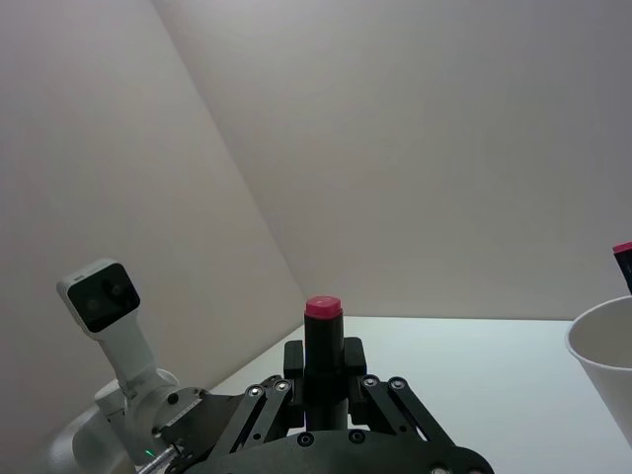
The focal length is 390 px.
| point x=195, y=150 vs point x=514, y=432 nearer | point x=514, y=432 |
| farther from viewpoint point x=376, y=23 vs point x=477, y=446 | point x=376, y=23 |
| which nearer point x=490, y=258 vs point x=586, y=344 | point x=586, y=344 |
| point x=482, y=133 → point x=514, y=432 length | 31.3 cm |
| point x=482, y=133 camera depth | 44.6 cm |
